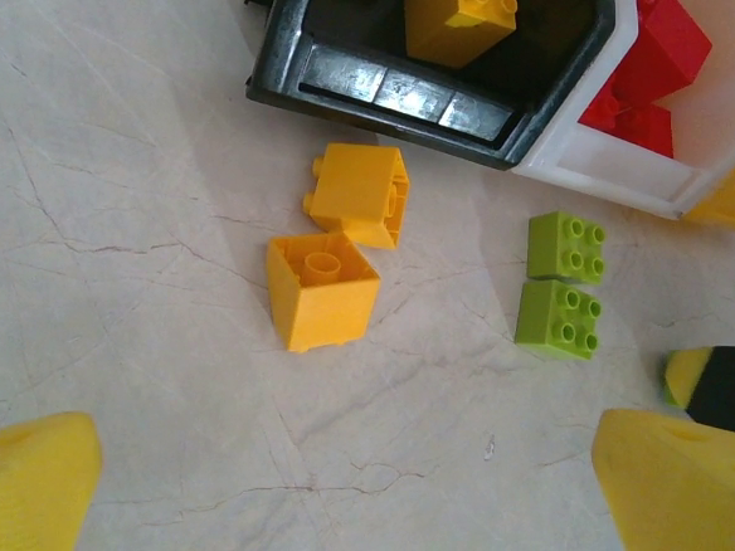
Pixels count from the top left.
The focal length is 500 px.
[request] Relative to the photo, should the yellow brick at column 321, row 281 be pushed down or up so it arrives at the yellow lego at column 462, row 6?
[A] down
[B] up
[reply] B
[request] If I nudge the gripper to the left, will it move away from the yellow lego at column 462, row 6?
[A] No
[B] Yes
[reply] B
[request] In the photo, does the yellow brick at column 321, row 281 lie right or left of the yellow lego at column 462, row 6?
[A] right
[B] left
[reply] B
